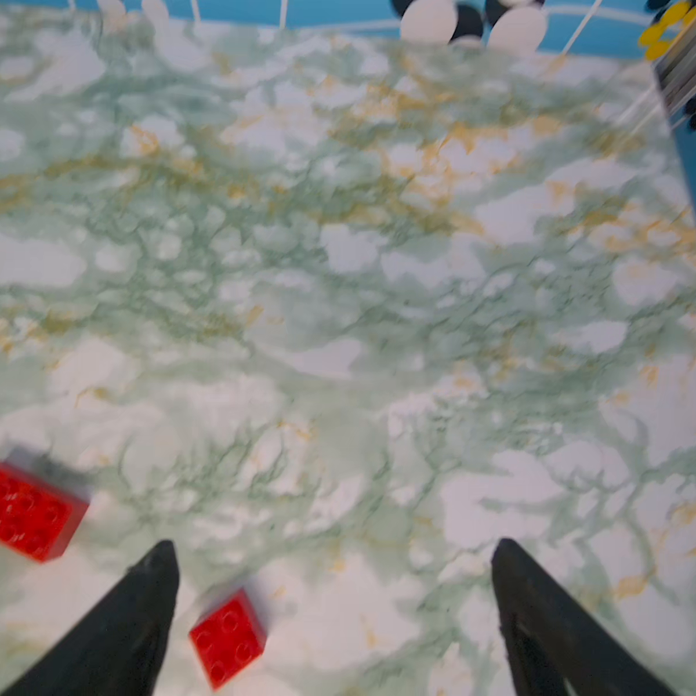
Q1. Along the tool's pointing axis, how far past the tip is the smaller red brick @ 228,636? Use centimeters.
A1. It's 6 cm.

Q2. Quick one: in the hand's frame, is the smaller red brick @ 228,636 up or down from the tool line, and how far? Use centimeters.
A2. Shift 15 cm down.

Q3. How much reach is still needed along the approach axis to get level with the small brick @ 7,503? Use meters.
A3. 0.10 m forward.

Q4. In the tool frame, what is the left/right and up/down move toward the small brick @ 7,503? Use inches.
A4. It's 7 in left and 4 in down.

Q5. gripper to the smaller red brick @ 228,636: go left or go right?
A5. Pretty sure it's left.

